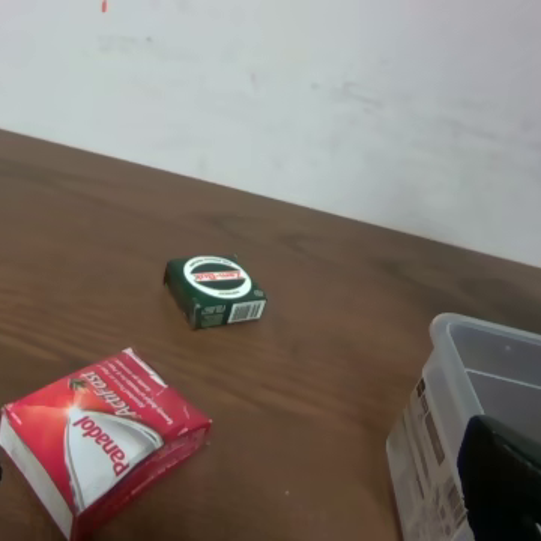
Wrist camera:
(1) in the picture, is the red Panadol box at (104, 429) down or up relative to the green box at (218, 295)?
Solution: down
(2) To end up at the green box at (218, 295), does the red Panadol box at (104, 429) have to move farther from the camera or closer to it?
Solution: farther
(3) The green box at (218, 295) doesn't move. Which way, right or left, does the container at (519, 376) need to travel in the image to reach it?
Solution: left
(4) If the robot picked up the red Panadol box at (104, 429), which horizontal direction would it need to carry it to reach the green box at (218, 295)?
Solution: right
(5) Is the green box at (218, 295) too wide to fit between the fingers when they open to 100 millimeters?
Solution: no
